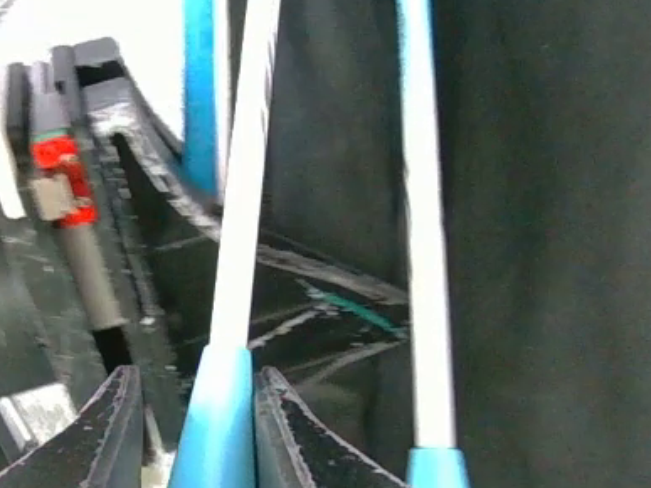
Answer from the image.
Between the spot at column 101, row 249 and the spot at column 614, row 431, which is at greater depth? the spot at column 614, row 431
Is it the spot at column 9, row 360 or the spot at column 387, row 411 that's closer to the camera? the spot at column 9, row 360
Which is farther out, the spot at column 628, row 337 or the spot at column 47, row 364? the spot at column 628, row 337
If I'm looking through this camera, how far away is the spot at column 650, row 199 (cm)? approximately 21.1 centimeters
